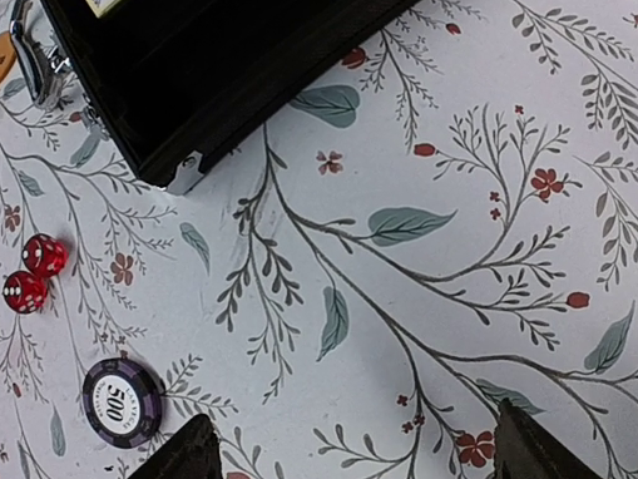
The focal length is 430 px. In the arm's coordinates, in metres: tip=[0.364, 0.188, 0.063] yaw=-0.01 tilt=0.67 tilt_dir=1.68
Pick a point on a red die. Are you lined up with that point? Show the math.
Red die: at (25, 289)
Where the gripper would land if lowered vertically: (371, 392)
Offset right in the image ≈ -0.159 m
Offset up in the image ≈ 0.035 m
Image right, in the arm's axes = (cos(yaw), sin(yaw)) = (cos(-0.01), sin(-0.01)) = (1.000, -0.010)
Image up, in the arm's axes = (-sin(yaw), cos(yaw)) = (0.010, 1.000)
Move = offset right × image right + offset up × image up = -0.159 × (1.000, -0.010) + 0.035 × (0.010, 1.000) = (-0.159, 0.037) m
Goal = tip + move = (0.364, 0.188) + (-0.159, 0.037) = (0.205, 0.225) m
Distance to move = √((-0.159)² + 0.037²) = 0.163 m
Lined up (within 0.02 m)? 0.163 ≥ 0.02, so no
